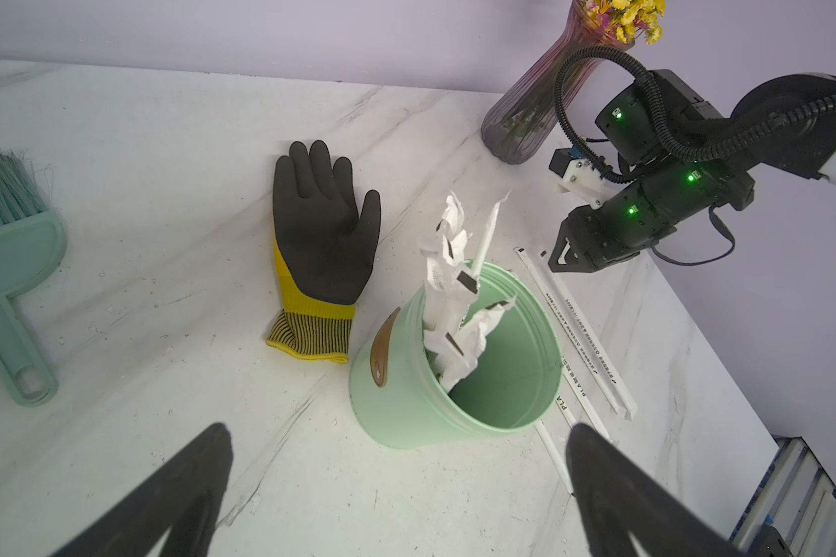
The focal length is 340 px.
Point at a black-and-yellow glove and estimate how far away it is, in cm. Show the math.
Location: (326, 241)
Endpoints: (320, 359), (329, 153)
Apparent size = √((329 − 320)² + (359 − 153)²) = 206 px
True size ≈ 22.3 cm
Distance from the camera = focal length × true size / apparent size = 340 × 22.3 / 206 = 36.8 cm
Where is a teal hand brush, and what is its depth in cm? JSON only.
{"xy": [3, 206], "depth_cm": 26.8}
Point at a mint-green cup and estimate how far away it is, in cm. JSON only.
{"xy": [406, 413], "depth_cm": 22.6}
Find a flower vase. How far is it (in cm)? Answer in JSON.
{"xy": [520, 120], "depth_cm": 53.0}
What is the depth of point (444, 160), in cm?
52.2
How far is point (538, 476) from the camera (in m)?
0.351
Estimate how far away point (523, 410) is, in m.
0.226
